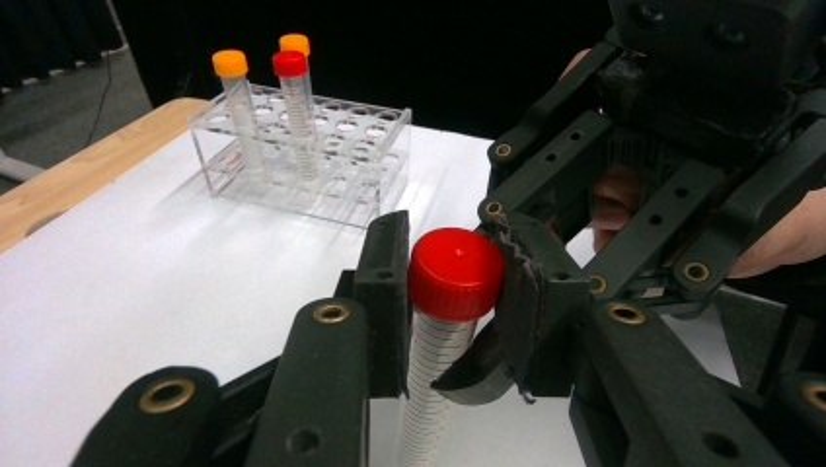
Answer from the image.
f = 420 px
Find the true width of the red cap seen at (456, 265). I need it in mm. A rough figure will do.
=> 20
